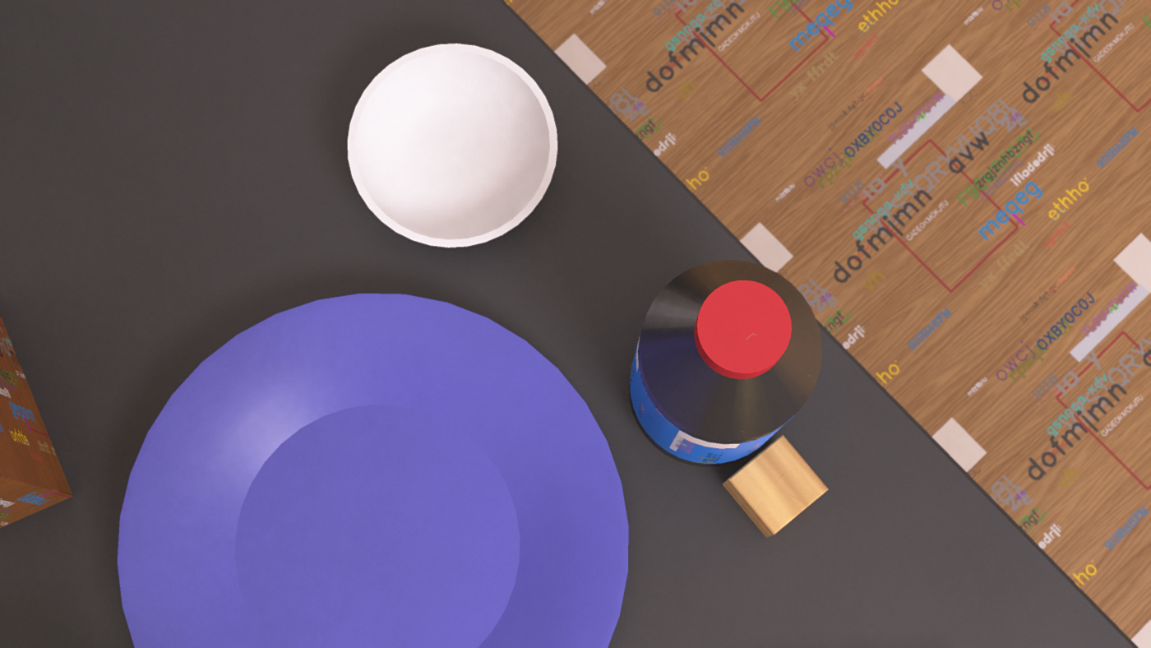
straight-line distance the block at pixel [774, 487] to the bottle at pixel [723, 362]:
13.2 centimeters
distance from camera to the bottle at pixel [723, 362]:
57.2 centimeters
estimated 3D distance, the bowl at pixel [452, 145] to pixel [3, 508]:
22.5 centimeters
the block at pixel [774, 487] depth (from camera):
69.0 centimeters
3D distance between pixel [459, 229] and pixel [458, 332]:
4.3 centimeters
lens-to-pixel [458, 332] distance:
71.0 centimeters
